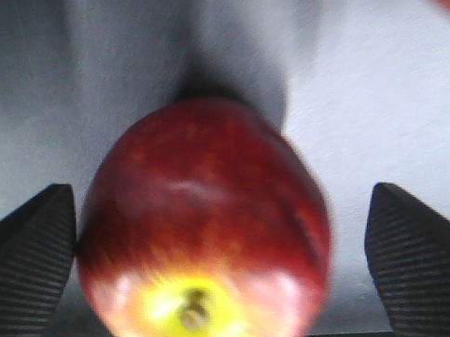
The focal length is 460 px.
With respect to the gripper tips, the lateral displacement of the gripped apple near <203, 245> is 0.5 centimeters left.
